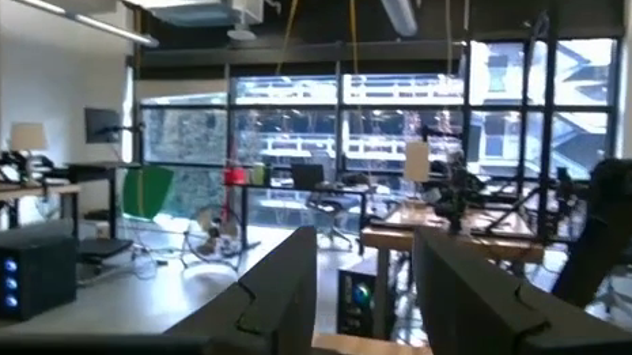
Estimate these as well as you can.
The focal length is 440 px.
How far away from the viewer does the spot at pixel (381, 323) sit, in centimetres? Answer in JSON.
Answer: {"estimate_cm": 209}
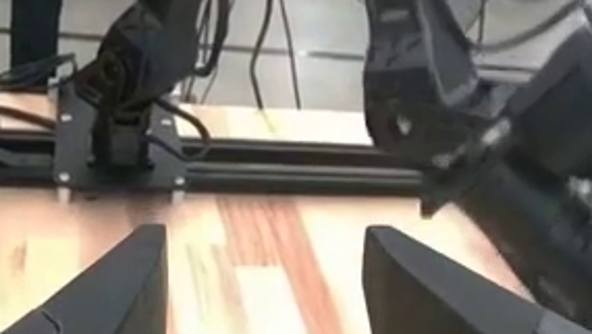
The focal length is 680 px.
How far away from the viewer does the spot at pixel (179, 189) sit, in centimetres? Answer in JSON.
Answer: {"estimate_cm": 63}
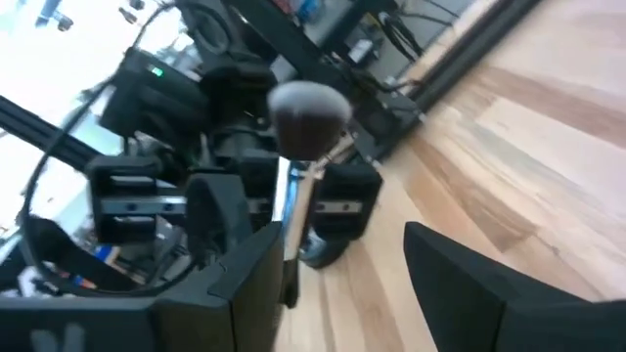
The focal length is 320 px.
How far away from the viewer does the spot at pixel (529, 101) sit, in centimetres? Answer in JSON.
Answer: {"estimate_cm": 37}
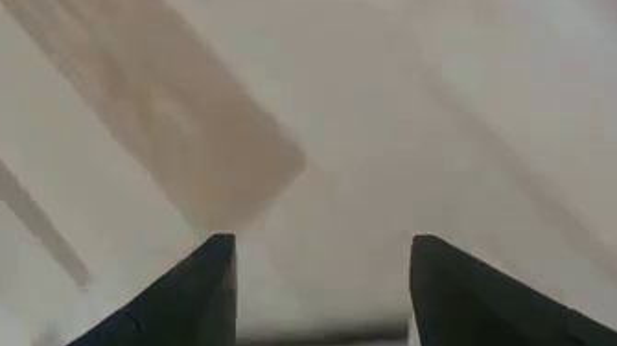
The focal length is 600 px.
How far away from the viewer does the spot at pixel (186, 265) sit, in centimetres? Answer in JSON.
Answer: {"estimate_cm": 9}
